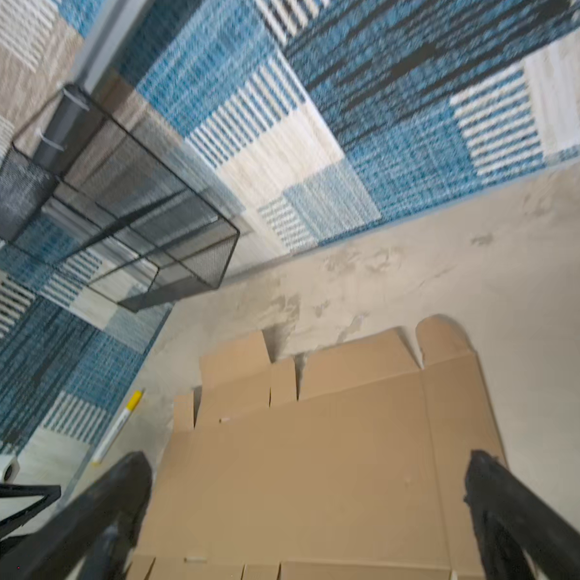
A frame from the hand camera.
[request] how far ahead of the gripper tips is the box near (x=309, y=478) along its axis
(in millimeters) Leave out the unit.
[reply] 150
